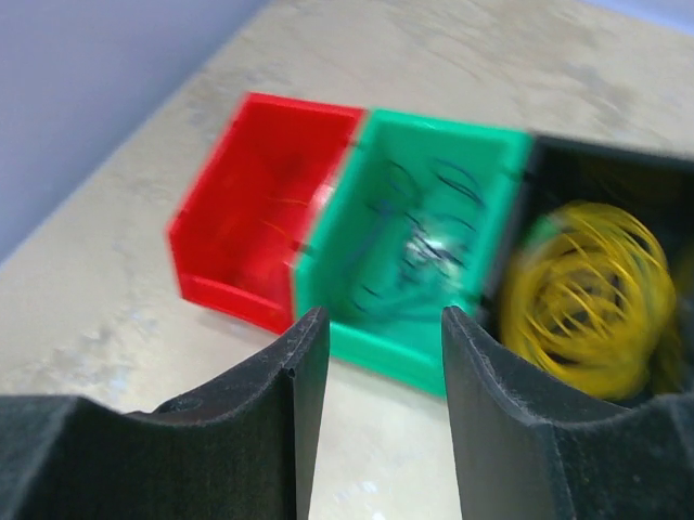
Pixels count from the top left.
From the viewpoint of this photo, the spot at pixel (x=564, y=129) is 39 cm away.
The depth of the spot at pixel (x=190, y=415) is 7 cm.
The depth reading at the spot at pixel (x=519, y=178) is 30 cm.
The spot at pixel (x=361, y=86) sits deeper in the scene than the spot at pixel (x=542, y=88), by 7 cm.
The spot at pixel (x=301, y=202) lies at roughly 44 cm from the camera.
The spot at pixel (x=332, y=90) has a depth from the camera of 50 cm.
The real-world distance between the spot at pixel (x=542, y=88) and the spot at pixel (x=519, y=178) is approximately 17 cm.
